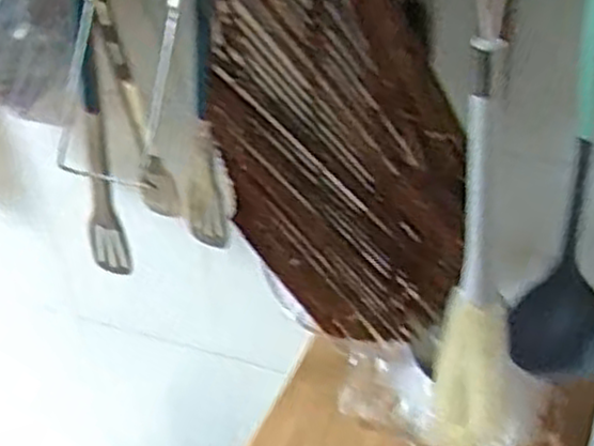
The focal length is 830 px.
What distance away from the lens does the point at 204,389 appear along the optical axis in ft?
3.954

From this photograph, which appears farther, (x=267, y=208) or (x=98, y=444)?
(x=98, y=444)

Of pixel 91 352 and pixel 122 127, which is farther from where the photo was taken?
pixel 91 352

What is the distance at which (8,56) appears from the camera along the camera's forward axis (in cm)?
78.5

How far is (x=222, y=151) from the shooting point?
654mm

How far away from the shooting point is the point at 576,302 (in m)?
0.628

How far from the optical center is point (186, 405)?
4.094ft

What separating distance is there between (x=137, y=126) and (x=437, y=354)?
13.21 inches

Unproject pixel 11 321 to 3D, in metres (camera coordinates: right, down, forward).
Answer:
(-0.445, 0.153, 1.283)

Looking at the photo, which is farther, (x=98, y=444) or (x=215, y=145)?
(x=98, y=444)

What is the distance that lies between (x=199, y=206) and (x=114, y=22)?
6.54 inches

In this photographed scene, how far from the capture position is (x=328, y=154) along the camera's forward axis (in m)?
0.623

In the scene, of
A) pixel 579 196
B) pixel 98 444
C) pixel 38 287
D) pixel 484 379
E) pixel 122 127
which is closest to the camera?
pixel 579 196

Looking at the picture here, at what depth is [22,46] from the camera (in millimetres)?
777

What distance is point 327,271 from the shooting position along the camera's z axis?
2.231 feet

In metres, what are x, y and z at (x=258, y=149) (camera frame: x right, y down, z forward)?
(-0.030, -0.057, 0.639)

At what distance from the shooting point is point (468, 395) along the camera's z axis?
65.7 centimetres

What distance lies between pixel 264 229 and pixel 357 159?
0.110m

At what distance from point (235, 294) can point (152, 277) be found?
13.1 centimetres

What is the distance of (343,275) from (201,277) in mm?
444

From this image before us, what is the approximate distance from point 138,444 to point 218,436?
157 millimetres

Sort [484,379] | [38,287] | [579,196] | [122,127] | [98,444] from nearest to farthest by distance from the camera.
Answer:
[579,196]
[484,379]
[122,127]
[38,287]
[98,444]

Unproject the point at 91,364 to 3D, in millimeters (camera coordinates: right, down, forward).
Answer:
(-317, 218, 1271)
